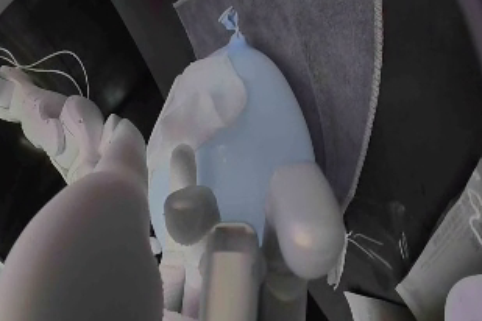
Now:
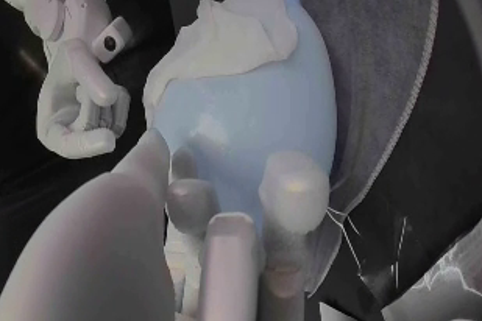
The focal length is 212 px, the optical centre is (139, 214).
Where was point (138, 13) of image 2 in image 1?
[118, 70]
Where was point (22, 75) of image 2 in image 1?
[28, 162]
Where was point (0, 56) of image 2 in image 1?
[5, 154]
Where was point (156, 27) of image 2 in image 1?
[138, 76]
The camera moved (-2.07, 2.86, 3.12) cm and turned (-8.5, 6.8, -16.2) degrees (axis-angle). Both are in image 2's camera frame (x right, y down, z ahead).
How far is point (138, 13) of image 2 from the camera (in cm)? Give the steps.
Same point in image 1: (118, 70)
Lens distortion: too large to triangulate
Depth ~ 85.2 cm
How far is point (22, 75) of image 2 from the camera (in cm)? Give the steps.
Same point in image 1: (28, 162)
Lens distortion: too large to triangulate
Depth ~ 92.1 cm
